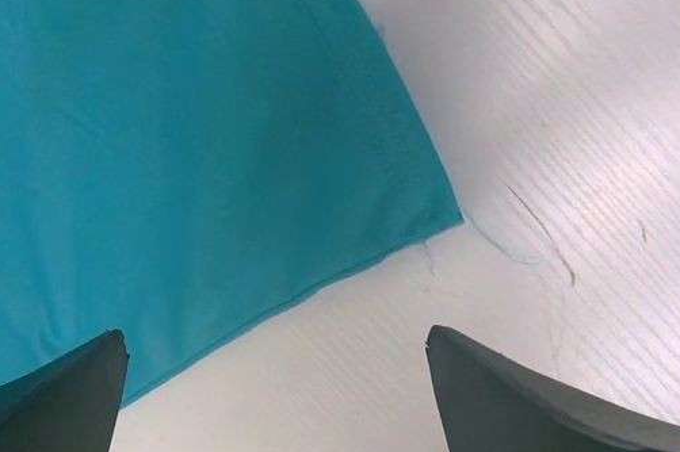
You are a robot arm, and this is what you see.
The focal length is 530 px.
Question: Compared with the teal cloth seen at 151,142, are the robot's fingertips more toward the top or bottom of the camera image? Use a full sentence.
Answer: The robot's fingertips are closer to the bottom edge than the teal cloth seen at 151,142.

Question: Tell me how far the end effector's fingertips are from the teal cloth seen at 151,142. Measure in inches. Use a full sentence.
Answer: Distance from the claw tips to the teal cloth seen at 151,142 is estimated at 4.8 in.

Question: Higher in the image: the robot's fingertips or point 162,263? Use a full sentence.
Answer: Point 162,263 is higher in the image.

